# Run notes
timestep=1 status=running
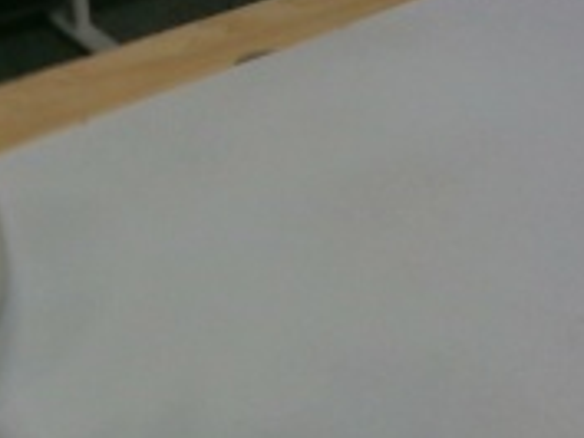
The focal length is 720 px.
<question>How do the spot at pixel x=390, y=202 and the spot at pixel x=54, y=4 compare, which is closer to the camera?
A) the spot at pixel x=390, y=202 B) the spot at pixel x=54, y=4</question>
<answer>A) the spot at pixel x=390, y=202</answer>
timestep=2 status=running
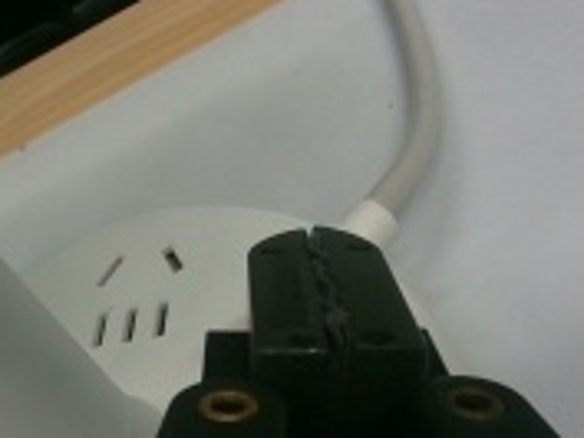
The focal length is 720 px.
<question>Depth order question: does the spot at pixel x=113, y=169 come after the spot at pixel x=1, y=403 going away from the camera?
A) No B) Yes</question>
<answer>B) Yes</answer>
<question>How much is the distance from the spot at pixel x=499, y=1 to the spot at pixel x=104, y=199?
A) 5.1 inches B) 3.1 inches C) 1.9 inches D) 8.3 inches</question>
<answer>A) 5.1 inches</answer>
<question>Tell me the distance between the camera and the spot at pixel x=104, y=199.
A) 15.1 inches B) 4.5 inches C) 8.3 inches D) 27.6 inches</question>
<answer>C) 8.3 inches</answer>
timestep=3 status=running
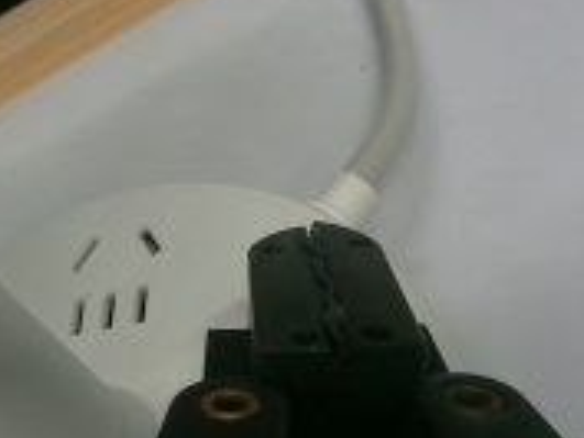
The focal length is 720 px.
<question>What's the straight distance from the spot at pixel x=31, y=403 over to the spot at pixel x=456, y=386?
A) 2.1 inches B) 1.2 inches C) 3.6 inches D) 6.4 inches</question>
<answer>A) 2.1 inches</answer>
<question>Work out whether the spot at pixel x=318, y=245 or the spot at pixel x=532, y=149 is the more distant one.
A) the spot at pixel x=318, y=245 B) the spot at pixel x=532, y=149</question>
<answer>B) the spot at pixel x=532, y=149</answer>
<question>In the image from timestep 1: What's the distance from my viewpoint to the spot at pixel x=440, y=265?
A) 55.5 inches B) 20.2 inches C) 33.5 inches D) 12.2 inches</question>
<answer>D) 12.2 inches</answer>
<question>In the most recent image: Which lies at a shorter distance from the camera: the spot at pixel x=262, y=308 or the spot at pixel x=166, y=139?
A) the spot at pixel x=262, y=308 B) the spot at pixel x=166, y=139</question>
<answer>A) the spot at pixel x=262, y=308</answer>
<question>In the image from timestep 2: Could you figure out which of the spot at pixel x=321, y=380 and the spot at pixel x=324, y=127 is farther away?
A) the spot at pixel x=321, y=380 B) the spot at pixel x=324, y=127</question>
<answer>B) the spot at pixel x=324, y=127</answer>
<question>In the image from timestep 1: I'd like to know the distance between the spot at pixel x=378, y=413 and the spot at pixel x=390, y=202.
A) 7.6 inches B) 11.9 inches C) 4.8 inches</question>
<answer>C) 4.8 inches</answer>
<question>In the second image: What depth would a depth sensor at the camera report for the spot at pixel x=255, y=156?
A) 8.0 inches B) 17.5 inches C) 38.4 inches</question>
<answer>A) 8.0 inches</answer>
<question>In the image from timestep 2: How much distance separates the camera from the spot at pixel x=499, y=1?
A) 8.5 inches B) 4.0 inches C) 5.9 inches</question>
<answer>A) 8.5 inches</answer>
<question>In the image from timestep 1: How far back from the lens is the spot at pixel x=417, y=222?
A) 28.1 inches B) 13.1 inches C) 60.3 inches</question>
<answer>B) 13.1 inches</answer>
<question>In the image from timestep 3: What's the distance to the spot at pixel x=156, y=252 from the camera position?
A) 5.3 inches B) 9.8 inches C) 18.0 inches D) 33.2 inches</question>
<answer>A) 5.3 inches</answer>
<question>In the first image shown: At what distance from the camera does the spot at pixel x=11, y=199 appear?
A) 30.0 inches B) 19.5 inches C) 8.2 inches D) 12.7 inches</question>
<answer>D) 12.7 inches</answer>
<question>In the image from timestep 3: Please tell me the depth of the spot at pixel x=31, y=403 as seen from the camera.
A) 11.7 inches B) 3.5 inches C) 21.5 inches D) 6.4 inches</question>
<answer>B) 3.5 inches</answer>
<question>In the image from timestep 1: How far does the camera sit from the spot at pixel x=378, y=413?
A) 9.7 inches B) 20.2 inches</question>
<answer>A) 9.7 inches</answer>
